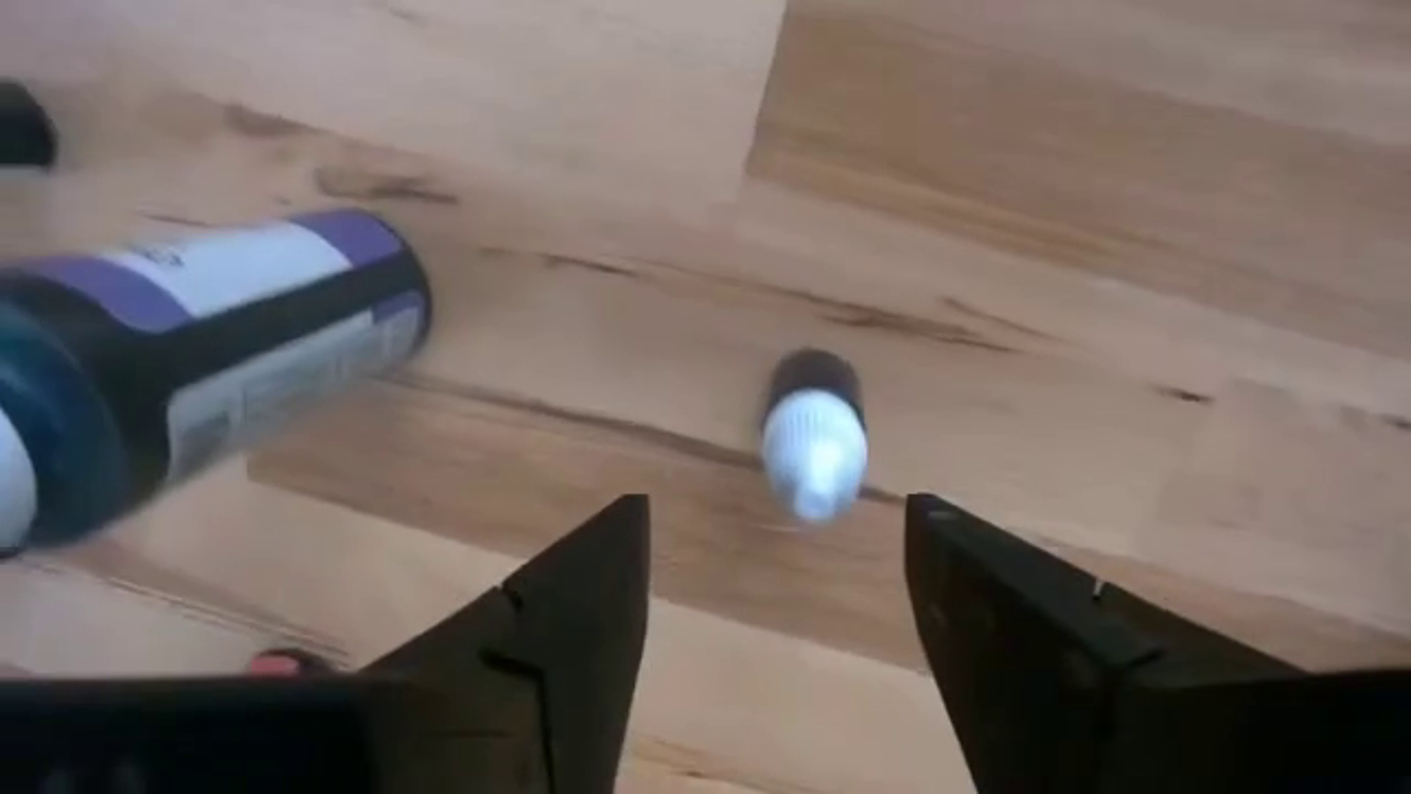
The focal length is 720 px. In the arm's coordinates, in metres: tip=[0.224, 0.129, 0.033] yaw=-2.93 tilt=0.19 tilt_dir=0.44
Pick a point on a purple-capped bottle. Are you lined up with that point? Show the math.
Purple-capped bottle: pixel (179, 342)
Spot straight below the gripper: (791, 493)
Gap right in the image ≈ -0.078 m
Gap up in the image ≈ 0.030 m
Image right, in the arm's axes = (cos(yaw), sin(yaw)) = (cos(-2.93), sin(-2.93)) = (-0.978, -0.210)
Image up, in the arm's axes = (-sin(yaw), cos(yaw)) = (0.210, -0.978)
Move = gap right × image right + gap up × image up = -0.078 × (-0.978, -0.210) + 0.030 × (0.210, -0.978) = (0.083, -0.013) m
Target = tip + move = (0.224, 0.129) + (0.083, -0.013) = (0.307, 0.116) m
Distance to move = √(0.083² + (-0.013)²) = 0.084 m
Lined up (within 0.02 m)? 0.084 ≥ 0.02, so no
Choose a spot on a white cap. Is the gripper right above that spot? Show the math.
White cap: pixel (816, 437)
Spot straight below the gripper: (791, 493)
Gap right in the image ≈ 0.004 m
Gap up in the image ≈ 0.007 m
Image right, in the arm's axes = (cos(yaw), sin(yaw)) = (cos(-2.93), sin(-2.93)) = (-0.978, -0.210)
Image up, in the arm's axes = (-sin(yaw), cos(yaw)) = (0.210, -0.978)
Move = gap right × image right + gap up × image up = 0.004 × (-0.978, -0.210) + 0.007 × (0.210, -0.978) = (-0.002, -0.008) m
Target = tip + move = (0.224, 0.129) + (-0.002, -0.008) = (0.222, 0.121) m
Distance to move = √((-0.002)² + (-0.008)²) = 0.008 m
Lined up (within 0.02 m)? 0.008 < 0.02, so yes
